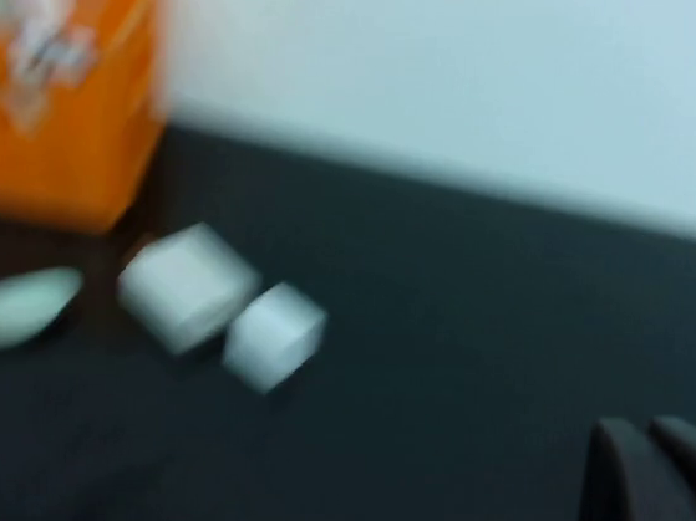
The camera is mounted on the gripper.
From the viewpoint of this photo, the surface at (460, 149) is 56.9 centimetres away.
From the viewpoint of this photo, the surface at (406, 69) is 53.1 centimetres away.
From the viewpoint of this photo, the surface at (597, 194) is 57.9 centimetres away.
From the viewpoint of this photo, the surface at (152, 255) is 41.8 centimetres away.
